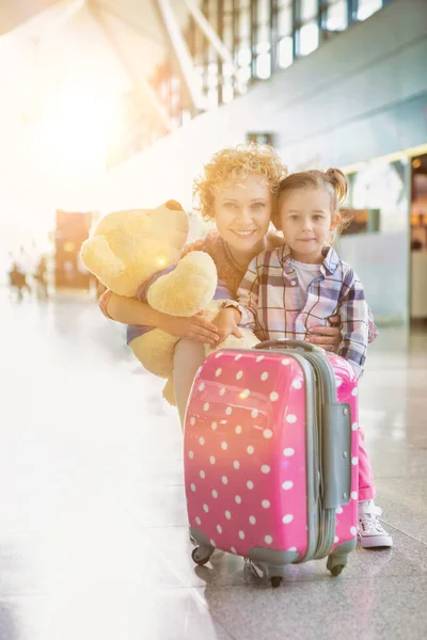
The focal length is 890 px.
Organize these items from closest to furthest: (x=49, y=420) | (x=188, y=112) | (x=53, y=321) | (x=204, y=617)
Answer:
(x=204, y=617) < (x=49, y=420) < (x=53, y=321) < (x=188, y=112)

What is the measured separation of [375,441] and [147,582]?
9.12ft

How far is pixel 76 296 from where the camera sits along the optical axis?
3478 centimetres

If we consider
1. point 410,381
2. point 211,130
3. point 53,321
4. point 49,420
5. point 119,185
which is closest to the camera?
point 49,420

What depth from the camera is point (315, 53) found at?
68.6 feet

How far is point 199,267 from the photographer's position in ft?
9.68

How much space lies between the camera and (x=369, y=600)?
8.57 feet

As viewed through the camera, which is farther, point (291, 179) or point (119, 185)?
point (119, 185)

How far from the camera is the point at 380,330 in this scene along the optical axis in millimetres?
16109

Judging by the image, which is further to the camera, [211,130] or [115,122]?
[115,122]

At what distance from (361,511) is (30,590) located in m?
1.22

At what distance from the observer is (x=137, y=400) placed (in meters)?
6.88

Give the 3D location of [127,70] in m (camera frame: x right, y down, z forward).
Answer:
(-4.29, -12.45, 44.62)

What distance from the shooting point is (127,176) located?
1834 inches

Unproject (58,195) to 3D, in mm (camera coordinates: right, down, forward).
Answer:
(-7256, -5809, 41750)

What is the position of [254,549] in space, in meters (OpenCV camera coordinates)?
(0.12, 0.67, 2.60)

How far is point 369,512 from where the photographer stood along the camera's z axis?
3227 millimetres

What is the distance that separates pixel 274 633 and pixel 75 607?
0.59m

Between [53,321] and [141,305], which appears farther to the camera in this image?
[53,321]

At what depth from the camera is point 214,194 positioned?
3268mm

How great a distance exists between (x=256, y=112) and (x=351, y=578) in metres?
23.5

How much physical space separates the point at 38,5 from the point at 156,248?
7.04m

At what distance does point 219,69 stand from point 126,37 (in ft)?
36.4
